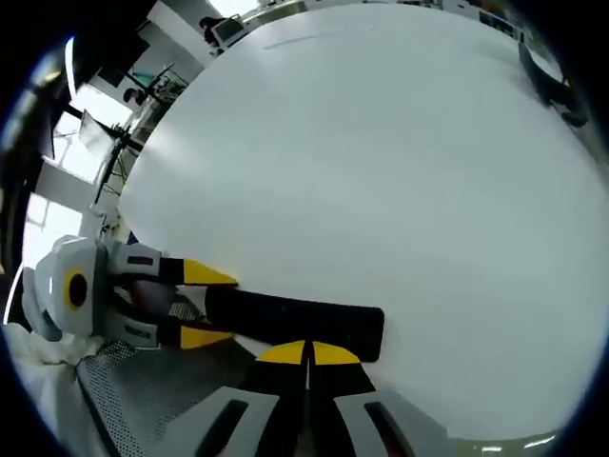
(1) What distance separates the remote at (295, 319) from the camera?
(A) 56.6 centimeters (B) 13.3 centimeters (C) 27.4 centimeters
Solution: (B)
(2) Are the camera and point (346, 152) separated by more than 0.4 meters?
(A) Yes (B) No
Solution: (B)
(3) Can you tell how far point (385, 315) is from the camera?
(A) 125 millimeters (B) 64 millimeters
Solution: (A)
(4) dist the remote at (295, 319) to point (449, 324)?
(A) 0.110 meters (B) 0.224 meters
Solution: (A)
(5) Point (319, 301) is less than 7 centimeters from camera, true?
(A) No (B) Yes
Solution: (A)
